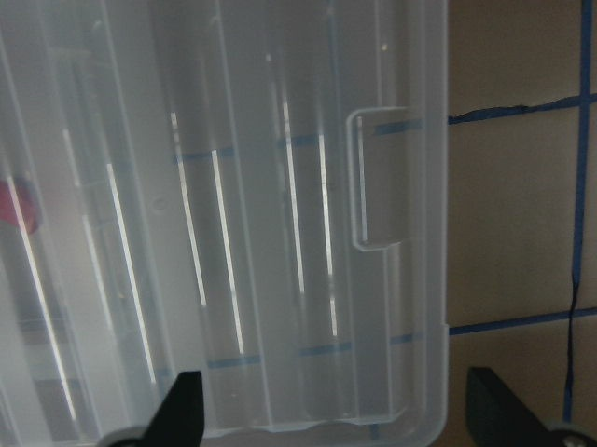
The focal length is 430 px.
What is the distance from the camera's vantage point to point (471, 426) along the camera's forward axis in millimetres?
143

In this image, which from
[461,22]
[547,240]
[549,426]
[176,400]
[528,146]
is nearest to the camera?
[176,400]

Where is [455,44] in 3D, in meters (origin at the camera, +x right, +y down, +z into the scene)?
(0.144, -0.168, 0.409)

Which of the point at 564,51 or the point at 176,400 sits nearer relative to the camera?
the point at 176,400

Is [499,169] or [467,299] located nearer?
[499,169]

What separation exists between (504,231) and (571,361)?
7.56 inches

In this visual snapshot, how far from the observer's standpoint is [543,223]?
1.511 feet

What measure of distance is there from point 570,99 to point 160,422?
1.536ft

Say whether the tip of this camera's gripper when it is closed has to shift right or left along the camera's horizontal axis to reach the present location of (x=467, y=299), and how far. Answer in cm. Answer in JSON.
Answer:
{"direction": "right", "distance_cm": 17.2}

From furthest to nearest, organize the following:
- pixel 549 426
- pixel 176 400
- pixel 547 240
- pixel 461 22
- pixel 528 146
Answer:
1. pixel 549 426
2. pixel 547 240
3. pixel 528 146
4. pixel 461 22
5. pixel 176 400

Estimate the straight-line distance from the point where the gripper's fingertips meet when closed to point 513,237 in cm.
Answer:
37.4

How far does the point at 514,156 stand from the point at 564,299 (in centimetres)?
17.9

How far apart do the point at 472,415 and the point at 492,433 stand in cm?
1.6

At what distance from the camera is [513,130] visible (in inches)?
17.04

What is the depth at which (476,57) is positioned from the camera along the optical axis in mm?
413

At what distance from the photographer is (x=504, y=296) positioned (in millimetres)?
482

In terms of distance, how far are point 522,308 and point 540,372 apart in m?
0.090

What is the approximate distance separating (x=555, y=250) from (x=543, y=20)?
235 millimetres

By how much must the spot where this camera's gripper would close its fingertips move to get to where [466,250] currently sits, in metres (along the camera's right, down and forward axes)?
(0.165, -0.028, 0.307)

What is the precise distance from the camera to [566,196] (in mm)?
453

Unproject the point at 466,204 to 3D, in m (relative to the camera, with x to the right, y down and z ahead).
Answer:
(0.171, -0.017, 0.452)

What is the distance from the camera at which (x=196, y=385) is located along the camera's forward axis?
0.453 ft

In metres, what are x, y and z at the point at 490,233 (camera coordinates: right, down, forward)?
(0.199, 0.014, 0.461)

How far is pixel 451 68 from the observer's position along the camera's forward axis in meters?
0.415

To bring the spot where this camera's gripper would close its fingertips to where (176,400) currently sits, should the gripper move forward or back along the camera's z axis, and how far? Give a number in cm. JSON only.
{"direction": "back", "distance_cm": 3.6}

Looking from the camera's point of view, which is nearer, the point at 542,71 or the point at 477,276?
the point at 542,71

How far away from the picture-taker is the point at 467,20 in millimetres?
404
